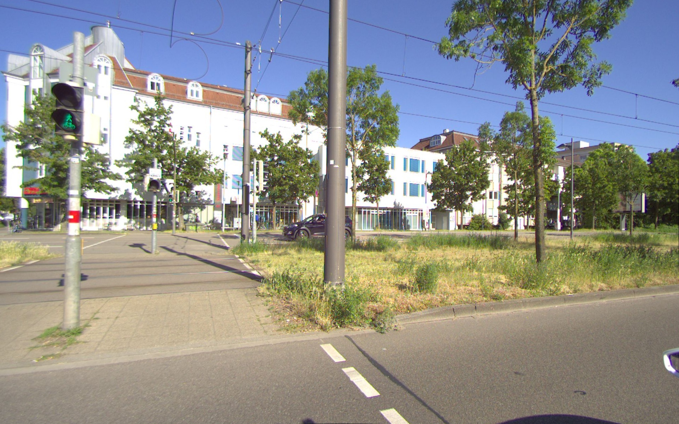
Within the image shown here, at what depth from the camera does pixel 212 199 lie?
1585 inches

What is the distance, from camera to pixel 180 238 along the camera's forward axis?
1944 centimetres

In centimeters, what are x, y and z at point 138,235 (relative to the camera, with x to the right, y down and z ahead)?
(-1255, 122, 2145)

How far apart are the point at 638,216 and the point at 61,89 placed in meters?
64.9

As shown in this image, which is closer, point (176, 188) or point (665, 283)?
point (665, 283)

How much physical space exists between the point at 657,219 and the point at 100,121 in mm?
71472

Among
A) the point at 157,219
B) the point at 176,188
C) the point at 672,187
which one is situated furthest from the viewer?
the point at 672,187

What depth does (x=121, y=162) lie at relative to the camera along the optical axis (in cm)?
3491

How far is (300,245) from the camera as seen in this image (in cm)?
1358

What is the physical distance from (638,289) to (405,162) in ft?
138

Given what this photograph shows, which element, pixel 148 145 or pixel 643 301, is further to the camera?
pixel 148 145

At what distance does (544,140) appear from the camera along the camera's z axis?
7.57m

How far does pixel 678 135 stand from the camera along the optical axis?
2827 cm

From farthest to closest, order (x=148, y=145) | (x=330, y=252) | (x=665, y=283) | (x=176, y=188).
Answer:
(x=148, y=145)
(x=176, y=188)
(x=665, y=283)
(x=330, y=252)

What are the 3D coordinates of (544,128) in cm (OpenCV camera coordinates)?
(448, -183, 770)

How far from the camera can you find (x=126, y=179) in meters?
32.3

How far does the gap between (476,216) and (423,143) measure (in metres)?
15.3

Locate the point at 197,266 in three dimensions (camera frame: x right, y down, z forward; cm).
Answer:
(-379, 130, 909)

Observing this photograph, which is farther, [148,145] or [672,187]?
[672,187]

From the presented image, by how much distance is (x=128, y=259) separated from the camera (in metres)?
10.4

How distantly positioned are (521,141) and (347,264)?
1457cm

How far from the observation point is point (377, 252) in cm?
1292

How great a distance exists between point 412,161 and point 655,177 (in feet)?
112
